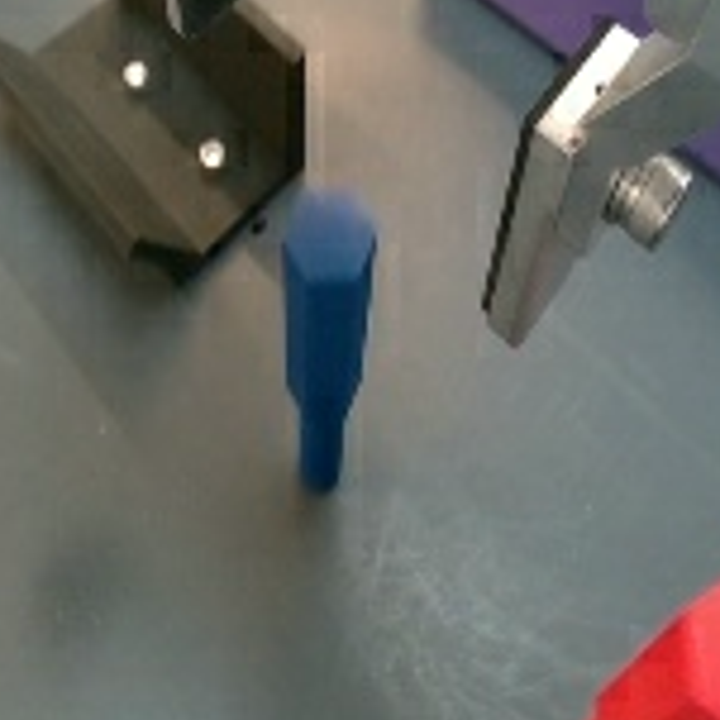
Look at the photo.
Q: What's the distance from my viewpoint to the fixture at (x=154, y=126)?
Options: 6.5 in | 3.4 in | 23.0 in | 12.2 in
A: 12.2 in
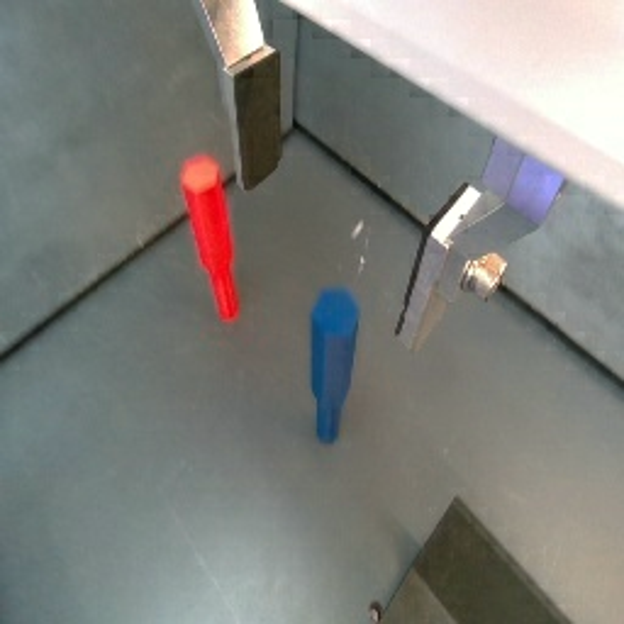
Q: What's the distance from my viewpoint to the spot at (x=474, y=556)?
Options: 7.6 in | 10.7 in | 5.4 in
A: 7.6 in
